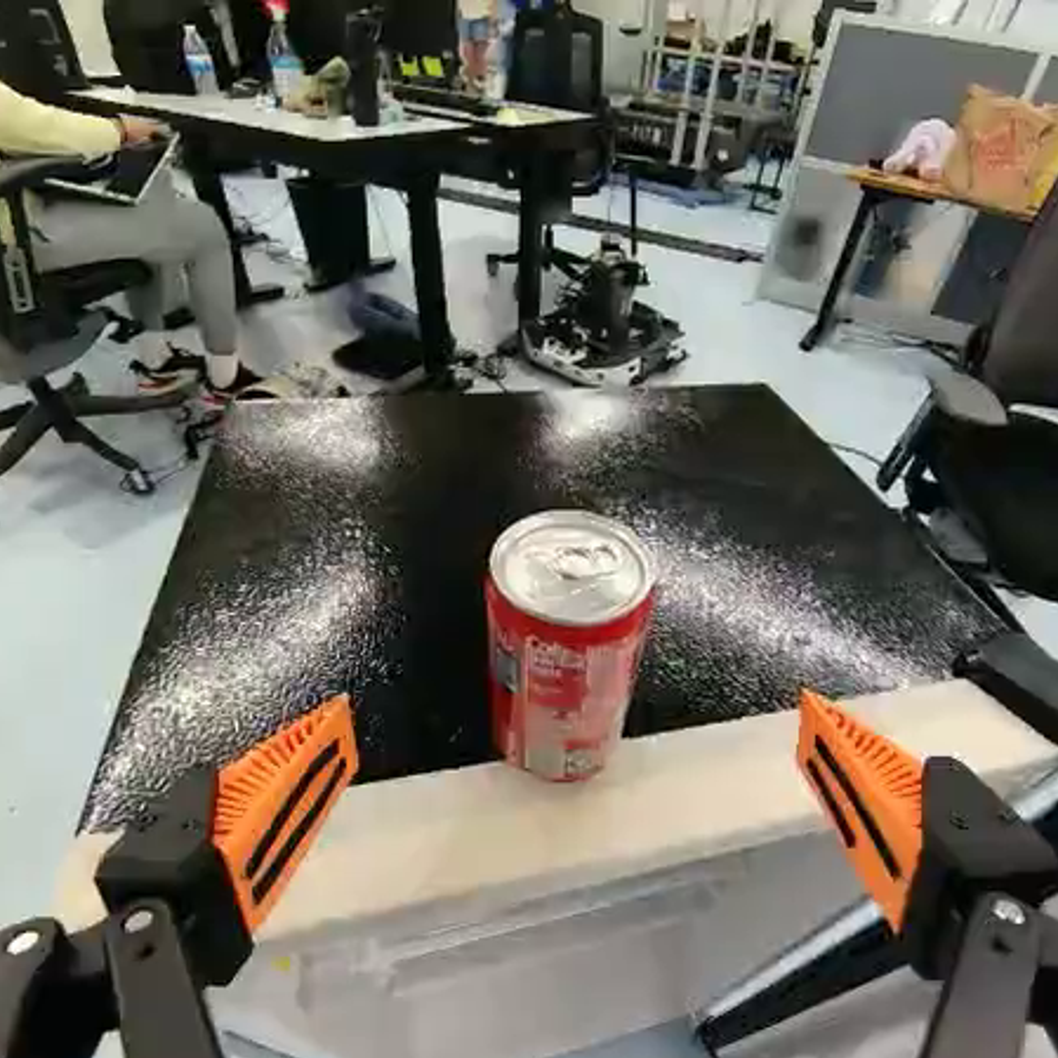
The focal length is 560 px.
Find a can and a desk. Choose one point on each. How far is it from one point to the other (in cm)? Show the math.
Can: pixel (569, 672), depth: about 18.6 cm
Desk: pixel (335, 130), depth: about 139.2 cm
Offset in the image plane: about 131.1 cm
Depth offset = 139.2 - 18.6 = 120.6 cm
Distance = sqrt(offset in the image plane^2 + depth offset^2) = sqrt(131.1^2 + 120.6^2) = 178.1 cm
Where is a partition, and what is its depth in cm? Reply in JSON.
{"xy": [875, 95], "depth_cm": 242.1}
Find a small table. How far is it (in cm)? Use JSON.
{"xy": [948, 196], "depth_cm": 218.1}
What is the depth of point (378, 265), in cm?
315.0
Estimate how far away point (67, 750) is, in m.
1.028
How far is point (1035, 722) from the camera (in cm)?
27.9
